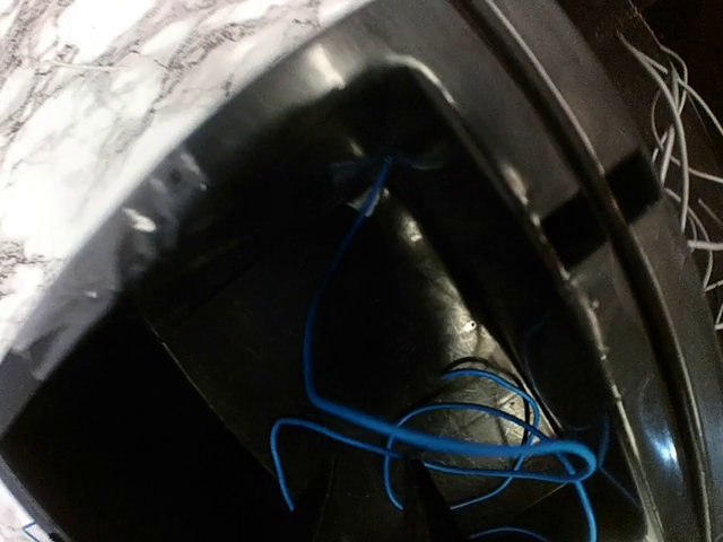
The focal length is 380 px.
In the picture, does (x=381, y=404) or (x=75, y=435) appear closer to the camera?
(x=75, y=435)

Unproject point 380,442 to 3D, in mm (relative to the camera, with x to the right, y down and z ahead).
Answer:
(4, 57, 125)

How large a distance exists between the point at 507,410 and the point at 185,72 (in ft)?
0.534

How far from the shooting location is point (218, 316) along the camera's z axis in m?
0.119

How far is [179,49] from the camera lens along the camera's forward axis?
107 mm

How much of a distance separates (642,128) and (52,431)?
7.70 inches

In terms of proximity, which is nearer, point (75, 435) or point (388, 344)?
point (75, 435)

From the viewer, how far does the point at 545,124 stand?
36 millimetres

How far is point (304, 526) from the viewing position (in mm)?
65

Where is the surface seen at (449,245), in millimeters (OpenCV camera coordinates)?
(24, -10, 110)

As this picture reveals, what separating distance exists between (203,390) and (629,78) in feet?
0.619

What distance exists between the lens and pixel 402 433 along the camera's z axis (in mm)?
124

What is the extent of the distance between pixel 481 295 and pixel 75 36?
0.624 feet

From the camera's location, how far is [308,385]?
4.84 inches

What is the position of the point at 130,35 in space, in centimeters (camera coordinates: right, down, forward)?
(-9.1, -9.2, 10.5)

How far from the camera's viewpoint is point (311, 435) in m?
0.126

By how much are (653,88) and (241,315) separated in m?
0.167

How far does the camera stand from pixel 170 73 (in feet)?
0.355

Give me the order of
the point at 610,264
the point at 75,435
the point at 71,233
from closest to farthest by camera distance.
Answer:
the point at 610,264
the point at 75,435
the point at 71,233

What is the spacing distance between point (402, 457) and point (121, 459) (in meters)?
0.092

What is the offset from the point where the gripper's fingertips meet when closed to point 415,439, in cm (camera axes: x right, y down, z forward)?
(1.5, 0.3, 3.1)

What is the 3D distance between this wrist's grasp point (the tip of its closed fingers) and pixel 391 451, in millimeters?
34

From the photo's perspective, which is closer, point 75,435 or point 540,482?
point 75,435

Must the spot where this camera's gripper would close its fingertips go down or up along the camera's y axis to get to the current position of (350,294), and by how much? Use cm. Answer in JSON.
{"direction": "up", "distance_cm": 4.8}

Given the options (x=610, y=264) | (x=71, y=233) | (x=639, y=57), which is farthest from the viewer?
(x=71, y=233)

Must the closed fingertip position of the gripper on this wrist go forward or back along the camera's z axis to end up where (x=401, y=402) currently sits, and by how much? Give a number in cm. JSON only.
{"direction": "forward", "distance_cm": 3.0}

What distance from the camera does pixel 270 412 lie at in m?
0.124
